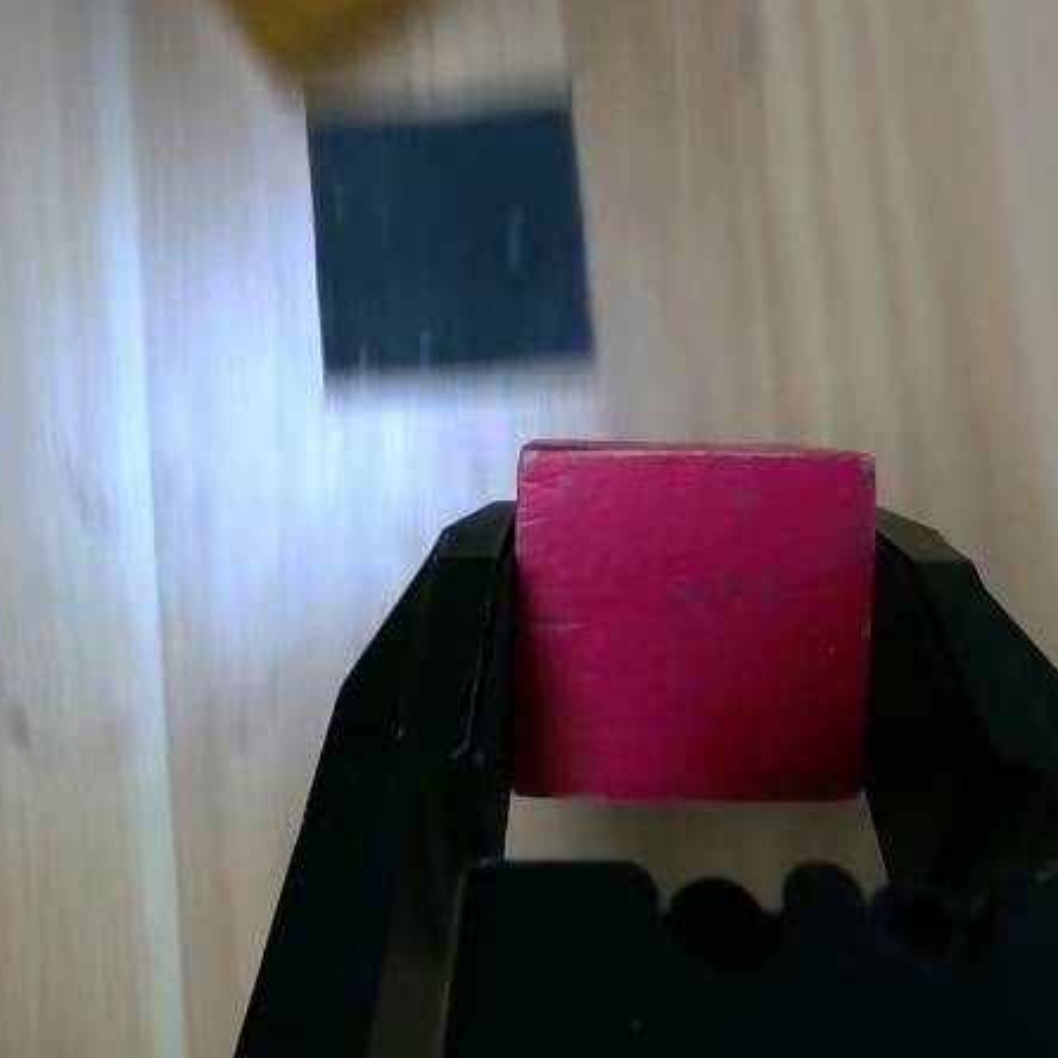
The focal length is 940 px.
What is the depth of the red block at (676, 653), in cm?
11.4
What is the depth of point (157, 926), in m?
0.155
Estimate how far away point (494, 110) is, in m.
0.174
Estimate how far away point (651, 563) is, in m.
0.111
